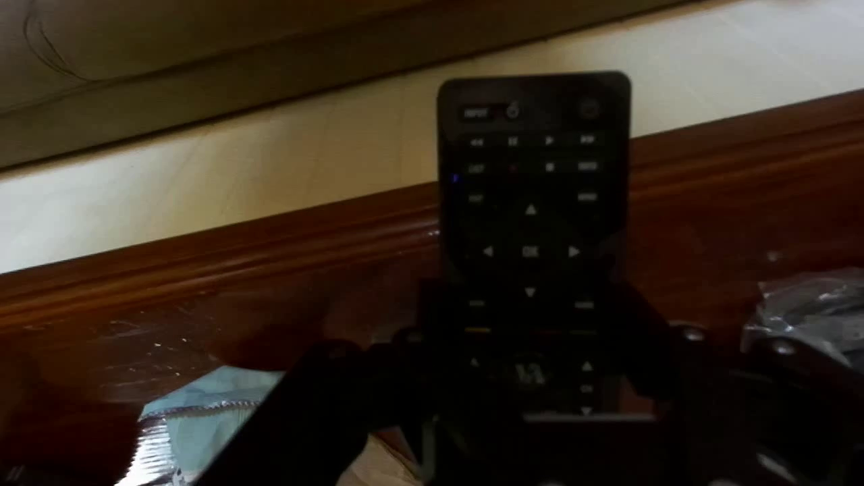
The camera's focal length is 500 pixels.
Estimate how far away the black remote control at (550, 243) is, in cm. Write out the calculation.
Physical span: about 5.7 cm
Edge pixels: (441, 243), (623, 243)
Span in the image = 623 - 441 = 182 px
Depth = focal length * physical span / span in the image = 500 * 5.7 / 182 = 15.7 cm
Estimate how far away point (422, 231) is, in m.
0.24
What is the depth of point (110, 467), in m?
0.38
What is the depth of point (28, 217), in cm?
52.5
